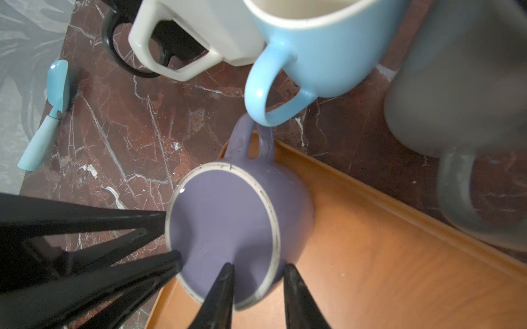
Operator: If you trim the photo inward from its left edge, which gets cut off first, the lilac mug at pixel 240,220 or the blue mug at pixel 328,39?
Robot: the lilac mug
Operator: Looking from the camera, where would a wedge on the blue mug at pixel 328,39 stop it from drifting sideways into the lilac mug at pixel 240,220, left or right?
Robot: left
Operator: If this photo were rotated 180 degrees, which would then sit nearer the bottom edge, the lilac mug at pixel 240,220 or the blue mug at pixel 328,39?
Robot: the blue mug
